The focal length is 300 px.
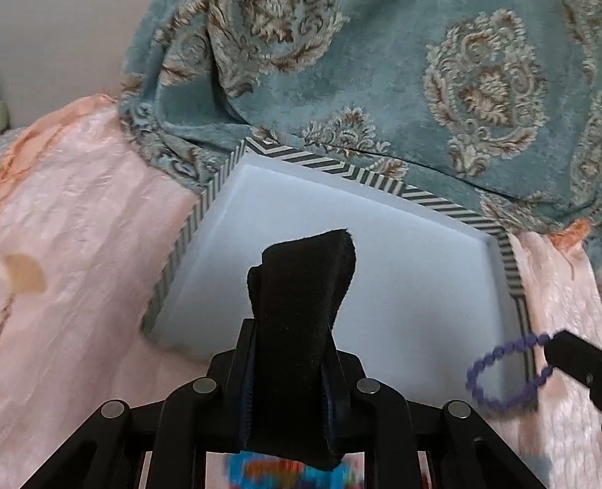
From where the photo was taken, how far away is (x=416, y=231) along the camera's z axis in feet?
1.04

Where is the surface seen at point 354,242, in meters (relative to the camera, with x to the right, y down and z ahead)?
(0.051, -0.002, 0.287)

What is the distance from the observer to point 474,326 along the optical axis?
25.8 cm

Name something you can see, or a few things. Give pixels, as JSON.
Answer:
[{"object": "purple beaded bracelet", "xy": [511, 375]}]

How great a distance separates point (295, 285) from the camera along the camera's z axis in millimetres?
108

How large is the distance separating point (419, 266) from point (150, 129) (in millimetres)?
330

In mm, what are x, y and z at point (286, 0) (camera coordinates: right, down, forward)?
(-13, -295, 278)

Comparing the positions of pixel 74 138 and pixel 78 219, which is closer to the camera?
pixel 78 219

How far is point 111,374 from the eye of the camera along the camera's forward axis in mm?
162

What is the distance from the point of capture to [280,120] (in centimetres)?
34.8

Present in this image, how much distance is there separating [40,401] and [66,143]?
1.031 feet

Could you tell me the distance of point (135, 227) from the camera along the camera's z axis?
23.5 cm

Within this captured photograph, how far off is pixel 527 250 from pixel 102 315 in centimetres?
50.7

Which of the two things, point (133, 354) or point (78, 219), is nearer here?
point (133, 354)

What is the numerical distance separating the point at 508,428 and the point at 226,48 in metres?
0.48

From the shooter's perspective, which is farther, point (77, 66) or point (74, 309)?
point (77, 66)

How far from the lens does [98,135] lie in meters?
0.30

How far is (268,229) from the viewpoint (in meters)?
0.28
